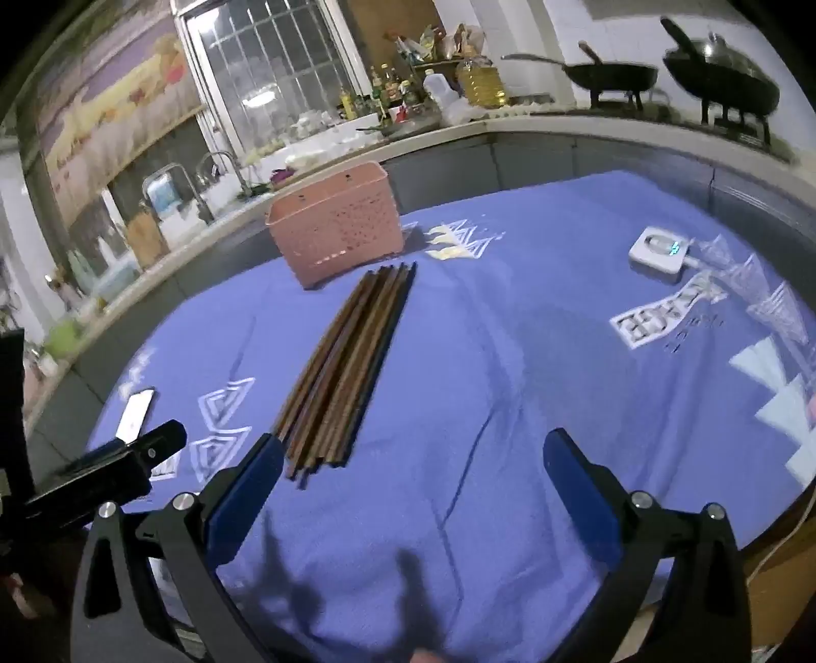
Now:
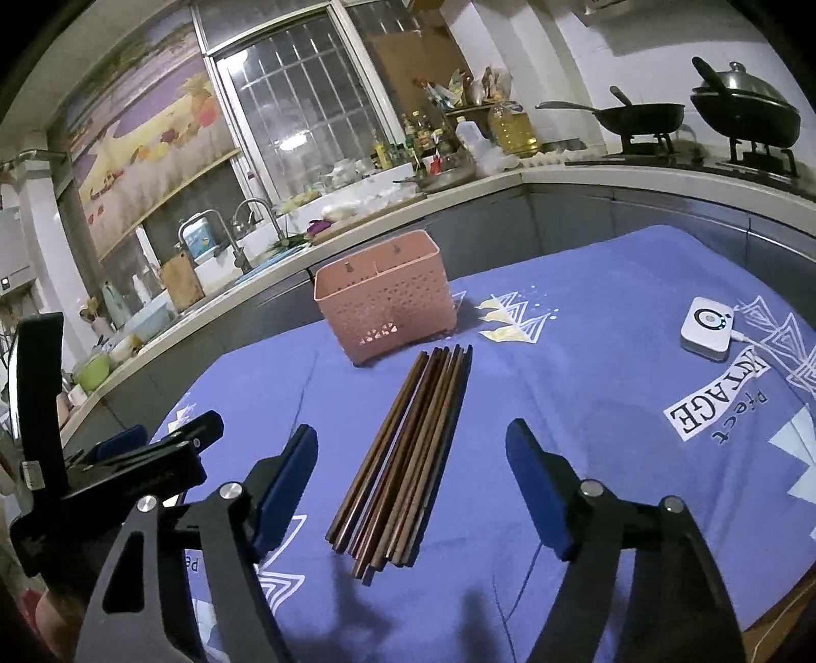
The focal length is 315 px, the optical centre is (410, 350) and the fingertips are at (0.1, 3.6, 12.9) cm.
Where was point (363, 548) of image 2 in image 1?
[298, 450]
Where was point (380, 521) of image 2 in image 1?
[314, 422]
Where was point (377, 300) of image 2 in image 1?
[326, 224]
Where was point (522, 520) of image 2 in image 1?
[459, 419]
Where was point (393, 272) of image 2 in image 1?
[342, 195]
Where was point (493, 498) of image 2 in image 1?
[430, 398]
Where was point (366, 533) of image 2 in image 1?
[301, 434]
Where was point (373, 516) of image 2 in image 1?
[309, 418]
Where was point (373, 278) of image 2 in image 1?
[322, 202]
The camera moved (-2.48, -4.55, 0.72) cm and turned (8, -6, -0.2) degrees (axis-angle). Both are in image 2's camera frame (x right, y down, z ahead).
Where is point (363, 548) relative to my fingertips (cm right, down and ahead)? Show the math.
Match in image 1: (298, 450)
Lens distortion: too large to triangulate
Depth ≈ 19.7 cm
Right of the camera ≈ -3.5 cm
Down from the camera ≈ 14.6 cm
Offset = (right, down, depth) - fingertips = (-3.5, 14.6, 19.7) - (0.1, 3.6, 12.9) = (-3.6, 11.0, 6.8) cm
Would the fingertips close on that exact spot? no
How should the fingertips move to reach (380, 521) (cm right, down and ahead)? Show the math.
Match in image 1: (314, 422)
Lens distortion: too large to triangulate
Depth ≈ 21.3 cm
Right of the camera ≈ -2.3 cm
Down from the camera ≈ 13.0 cm
Offset = (right, down, depth) - fingertips = (-2.3, 13.0, 21.3) - (0.1, 3.6, 12.9) = (-2.4, 9.4, 8.4) cm
Would the fingertips close on that exact spot? no
